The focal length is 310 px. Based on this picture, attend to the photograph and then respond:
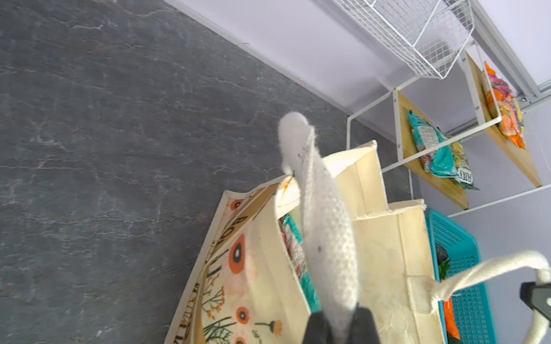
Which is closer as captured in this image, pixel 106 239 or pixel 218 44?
pixel 106 239

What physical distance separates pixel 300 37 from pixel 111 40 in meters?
0.361

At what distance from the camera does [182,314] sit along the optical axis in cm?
44.9

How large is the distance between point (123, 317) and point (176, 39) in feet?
1.393

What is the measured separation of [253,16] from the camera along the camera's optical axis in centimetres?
65.8

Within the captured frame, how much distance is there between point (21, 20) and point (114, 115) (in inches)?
5.95

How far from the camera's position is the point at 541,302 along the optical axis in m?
0.254

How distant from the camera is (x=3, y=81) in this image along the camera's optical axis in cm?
43.2

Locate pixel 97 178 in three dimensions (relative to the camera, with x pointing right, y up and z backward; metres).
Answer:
(-0.221, -0.006, -0.451)

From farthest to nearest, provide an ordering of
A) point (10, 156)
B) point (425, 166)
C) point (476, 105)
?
point (425, 166)
point (476, 105)
point (10, 156)

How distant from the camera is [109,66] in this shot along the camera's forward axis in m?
0.510

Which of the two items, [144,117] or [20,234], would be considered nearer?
[20,234]

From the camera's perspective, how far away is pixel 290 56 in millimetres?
735

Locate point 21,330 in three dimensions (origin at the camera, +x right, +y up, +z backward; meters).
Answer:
(-0.243, -0.145, -0.369)

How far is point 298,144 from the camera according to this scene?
0.115 m

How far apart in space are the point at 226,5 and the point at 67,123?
1.176 feet

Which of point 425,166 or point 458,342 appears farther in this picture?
point 458,342

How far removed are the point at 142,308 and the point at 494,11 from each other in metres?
0.793

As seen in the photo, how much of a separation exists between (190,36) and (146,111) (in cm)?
18.6

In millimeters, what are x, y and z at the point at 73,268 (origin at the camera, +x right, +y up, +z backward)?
(-221, -100, -407)

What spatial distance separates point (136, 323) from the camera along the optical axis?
0.421m

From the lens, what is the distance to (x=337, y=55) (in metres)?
0.727

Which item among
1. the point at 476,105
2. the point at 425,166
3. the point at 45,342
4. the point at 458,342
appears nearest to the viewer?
the point at 45,342
